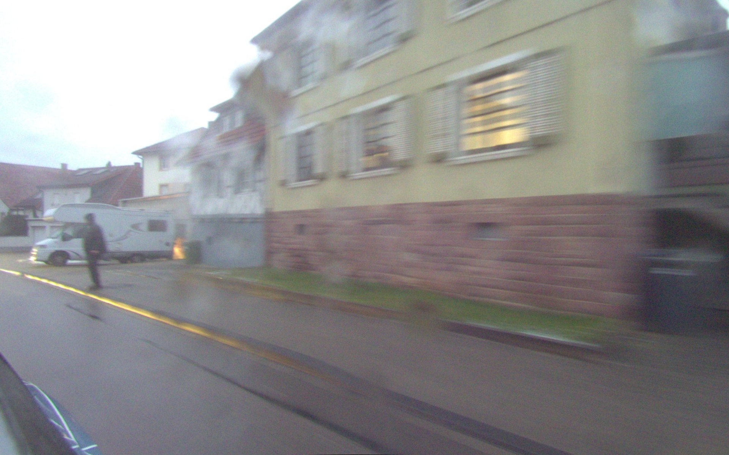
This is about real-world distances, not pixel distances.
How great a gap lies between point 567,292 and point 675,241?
3301 millimetres

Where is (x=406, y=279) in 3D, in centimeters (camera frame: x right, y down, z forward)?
(104, 112, 827)

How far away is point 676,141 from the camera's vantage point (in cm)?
746

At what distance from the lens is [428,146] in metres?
7.93

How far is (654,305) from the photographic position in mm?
5711

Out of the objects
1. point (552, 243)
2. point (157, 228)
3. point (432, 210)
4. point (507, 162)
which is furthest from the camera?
point (157, 228)

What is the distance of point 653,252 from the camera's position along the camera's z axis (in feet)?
18.2

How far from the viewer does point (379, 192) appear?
898cm

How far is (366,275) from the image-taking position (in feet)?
30.3

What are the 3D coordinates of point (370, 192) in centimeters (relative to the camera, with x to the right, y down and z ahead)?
(27, -81, 923)

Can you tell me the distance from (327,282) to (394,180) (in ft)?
8.93

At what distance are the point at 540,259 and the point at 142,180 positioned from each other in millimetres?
48368

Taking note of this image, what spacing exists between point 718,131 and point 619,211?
11.9ft

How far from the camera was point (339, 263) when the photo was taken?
990 centimetres

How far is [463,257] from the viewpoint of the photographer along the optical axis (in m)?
7.27

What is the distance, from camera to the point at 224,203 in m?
15.5

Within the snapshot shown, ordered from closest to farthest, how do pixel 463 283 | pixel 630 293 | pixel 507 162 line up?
pixel 630 293 → pixel 507 162 → pixel 463 283

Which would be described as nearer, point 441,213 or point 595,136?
point 595,136

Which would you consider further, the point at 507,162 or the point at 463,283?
the point at 463,283

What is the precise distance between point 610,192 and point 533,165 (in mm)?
1267

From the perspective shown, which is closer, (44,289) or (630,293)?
(630,293)

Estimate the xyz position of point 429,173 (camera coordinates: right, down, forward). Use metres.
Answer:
(1.48, -1.09, 7.93)

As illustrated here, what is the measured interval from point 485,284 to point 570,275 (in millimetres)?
1430
